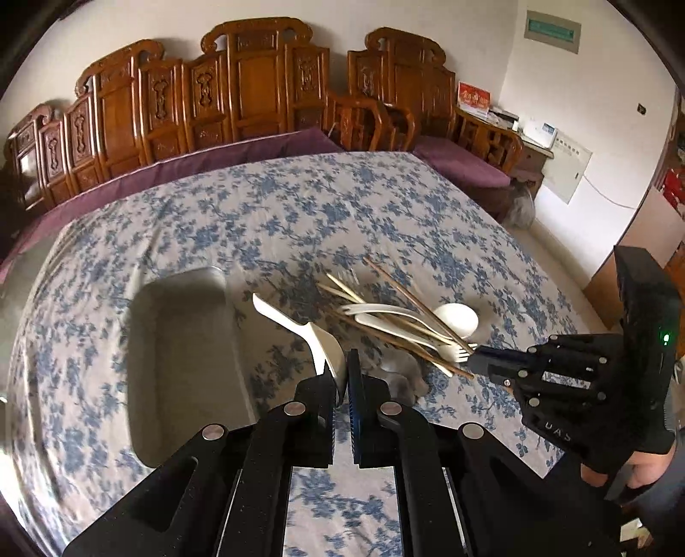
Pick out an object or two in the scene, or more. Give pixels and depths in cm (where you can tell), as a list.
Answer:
- cream spoon [300, 328]
- mate chopstick [409, 294]: 33.9 cm
- metal tray [141, 377]: 20.4 cm

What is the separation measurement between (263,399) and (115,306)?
0.895 feet

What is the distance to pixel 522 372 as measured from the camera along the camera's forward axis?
0.470 ft

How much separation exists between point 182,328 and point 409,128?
34.56 inches

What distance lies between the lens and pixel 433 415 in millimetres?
243

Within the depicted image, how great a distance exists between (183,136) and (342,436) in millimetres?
1312

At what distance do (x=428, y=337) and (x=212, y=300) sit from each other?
0.272 m

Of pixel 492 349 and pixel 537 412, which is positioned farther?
pixel 492 349

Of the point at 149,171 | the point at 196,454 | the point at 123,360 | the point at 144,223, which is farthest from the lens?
the point at 149,171

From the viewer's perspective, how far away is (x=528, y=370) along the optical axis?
0.473 feet

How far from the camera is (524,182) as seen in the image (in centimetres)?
130.8

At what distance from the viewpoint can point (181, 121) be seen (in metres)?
0.847

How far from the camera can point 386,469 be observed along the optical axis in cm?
20.5

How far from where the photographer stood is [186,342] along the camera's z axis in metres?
0.267

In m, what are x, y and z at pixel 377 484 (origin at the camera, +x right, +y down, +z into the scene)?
(0.033, 0.178, 0.195)

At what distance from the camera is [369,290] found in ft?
1.134

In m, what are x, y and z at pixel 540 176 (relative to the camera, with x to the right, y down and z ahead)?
(1.352, -0.785, 1.284)

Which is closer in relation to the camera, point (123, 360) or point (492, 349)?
point (492, 349)
